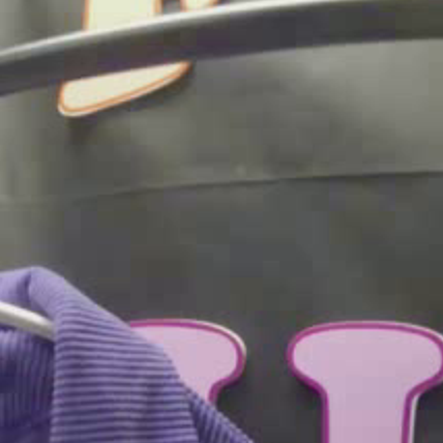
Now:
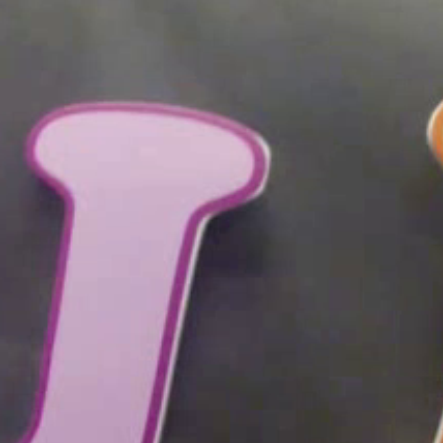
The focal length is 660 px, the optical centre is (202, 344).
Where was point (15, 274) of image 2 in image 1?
[295, 439]
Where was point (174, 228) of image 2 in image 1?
[397, 405]
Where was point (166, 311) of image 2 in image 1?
out of view
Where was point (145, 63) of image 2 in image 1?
[355, 283]
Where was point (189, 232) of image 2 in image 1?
[407, 407]
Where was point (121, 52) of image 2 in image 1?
[334, 276]
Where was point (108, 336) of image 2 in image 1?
out of view
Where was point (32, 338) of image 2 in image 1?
out of view
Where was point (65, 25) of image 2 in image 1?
[290, 257]
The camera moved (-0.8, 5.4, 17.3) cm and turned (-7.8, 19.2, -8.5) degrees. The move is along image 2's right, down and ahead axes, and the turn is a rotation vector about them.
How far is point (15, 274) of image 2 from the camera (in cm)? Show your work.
Same point in image 1: (295, 439)
Lens distortion: too large to triangulate
Depth ≈ 34.1 cm
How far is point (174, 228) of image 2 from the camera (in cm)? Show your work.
Same point in image 1: (397, 405)
Lens distortion: too large to triangulate
Depth ≈ 31.3 cm
